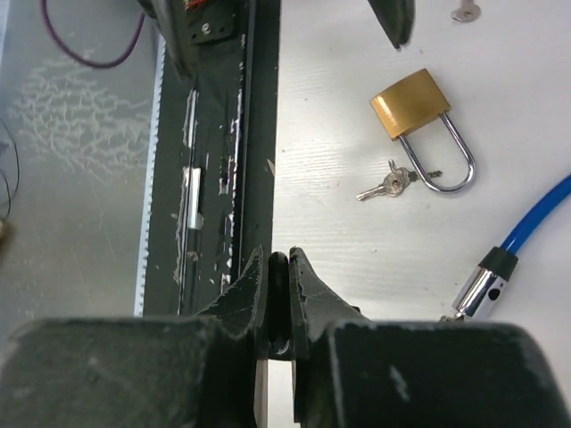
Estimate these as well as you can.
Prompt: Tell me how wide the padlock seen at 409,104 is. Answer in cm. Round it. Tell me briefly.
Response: Close to 5 cm.

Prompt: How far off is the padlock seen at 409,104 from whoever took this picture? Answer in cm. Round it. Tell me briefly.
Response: 31 cm.

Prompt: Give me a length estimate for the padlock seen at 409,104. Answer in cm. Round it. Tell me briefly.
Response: Probably 11 cm.

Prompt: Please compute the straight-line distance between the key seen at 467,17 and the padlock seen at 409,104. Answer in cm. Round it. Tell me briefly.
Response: ~10 cm

